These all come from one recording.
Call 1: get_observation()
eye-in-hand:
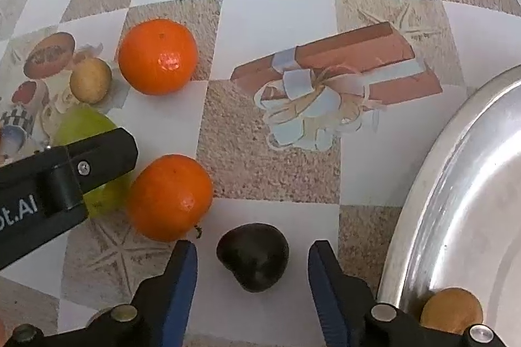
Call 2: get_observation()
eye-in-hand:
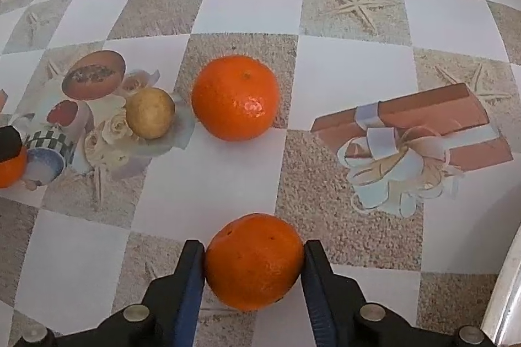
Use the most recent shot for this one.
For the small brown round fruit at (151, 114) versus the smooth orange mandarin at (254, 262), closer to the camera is the smooth orange mandarin.
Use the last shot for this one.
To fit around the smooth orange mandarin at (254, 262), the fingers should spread 36 millimetres.
